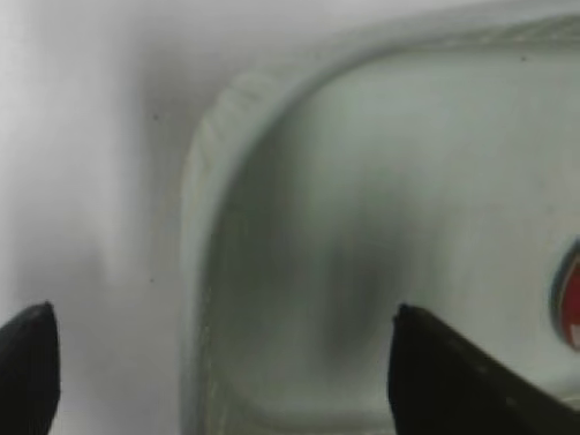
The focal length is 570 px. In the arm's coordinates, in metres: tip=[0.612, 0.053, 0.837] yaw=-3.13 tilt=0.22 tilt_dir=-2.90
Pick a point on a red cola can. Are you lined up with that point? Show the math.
Red cola can: at (571, 306)
Going straight down, the gripper lands at: (181, 248)
Gap right in the picture ≈ 0.130 m
Gap up in the picture ≈ -0.027 m
Picture right, in the arm's axes = (cos(yaw), sin(yaw)) = (cos(-3.13), sin(-3.13)) = (-1.000, -0.012)
Picture up, in the arm's axes = (-sin(yaw), cos(yaw)) = (0.012, -1.000)
Move = gap right · picture right + gap up · picture up = 0.130 · (-1.000, -0.012) + (-0.027) · (0.012, -1.000) = (-0.130, 0.025) m
Goal = tip + move = (0.612, 0.053) + (-0.130, 0.025) = (0.482, 0.078) m
Length of the move = √((-0.130)² + 0.025²) = 0.132 m
Lined up (within 0.02 m)? 0.132 ≥ 0.02, so no
